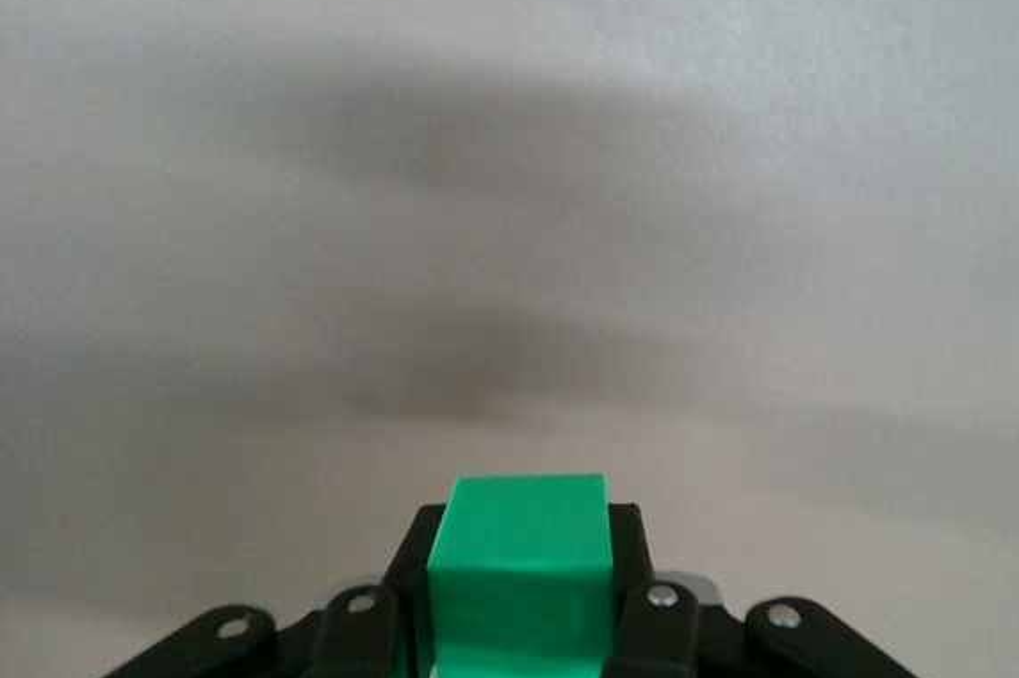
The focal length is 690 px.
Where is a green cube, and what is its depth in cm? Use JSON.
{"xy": [521, 573], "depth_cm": 12.1}
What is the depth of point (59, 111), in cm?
25.0
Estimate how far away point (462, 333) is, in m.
0.265
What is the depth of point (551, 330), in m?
0.262
